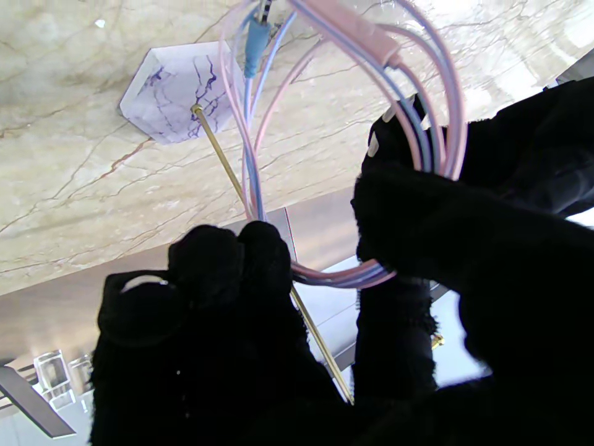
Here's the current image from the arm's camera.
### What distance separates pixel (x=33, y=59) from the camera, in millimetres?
Estimated at 184 millimetres.

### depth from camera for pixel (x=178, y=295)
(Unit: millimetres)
I'd estimate 77 millimetres.

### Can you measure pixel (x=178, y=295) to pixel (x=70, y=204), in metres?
Roughly 0.298 metres in a straight line.

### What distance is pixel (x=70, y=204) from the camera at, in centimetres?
31.0 centimetres from the camera.

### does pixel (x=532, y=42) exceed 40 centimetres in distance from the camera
Yes

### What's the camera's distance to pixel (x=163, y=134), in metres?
0.268 metres, roughly.

